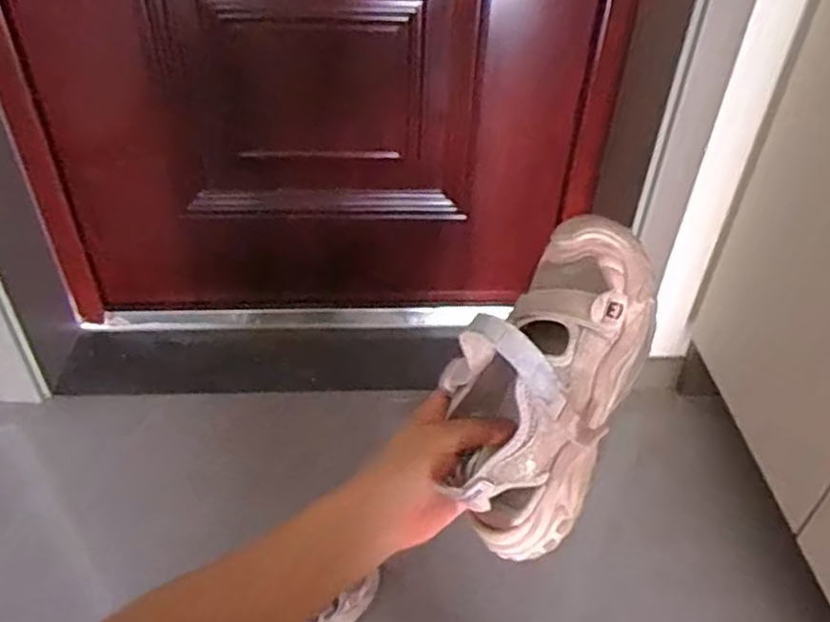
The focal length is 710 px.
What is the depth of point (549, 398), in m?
0.399
